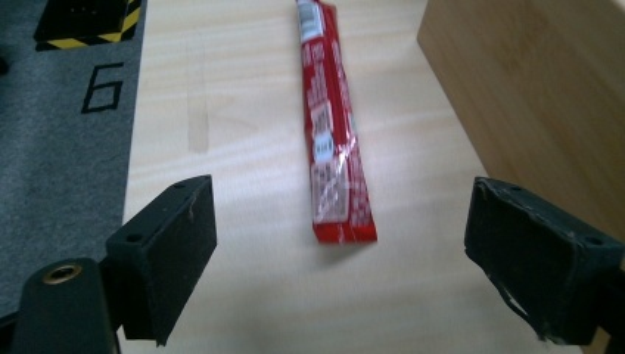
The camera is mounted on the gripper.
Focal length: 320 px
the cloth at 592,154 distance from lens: Cloth not found
farther one between the wooden box at 538,95 and point 270,87: Point 270,87
point 432,83 / point 568,70 distance: 74 mm
